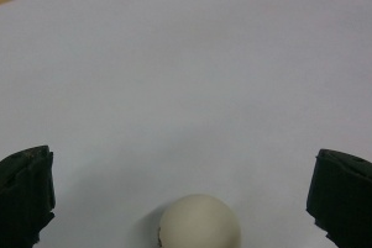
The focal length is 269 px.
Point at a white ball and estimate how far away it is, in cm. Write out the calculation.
Position in the image: (199, 236)
Edge pixels: (158, 236), (240, 236)
Apparent size = 240 − 158 = 82 px
Real size ≈ 3.8 cm
Depth = focal length × real size ÷ apparent size = 269 × 3.8 ÷ 82 = 12.5 cm
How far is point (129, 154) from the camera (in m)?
0.179
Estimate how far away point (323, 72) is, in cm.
23.0
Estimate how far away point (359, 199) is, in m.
0.070
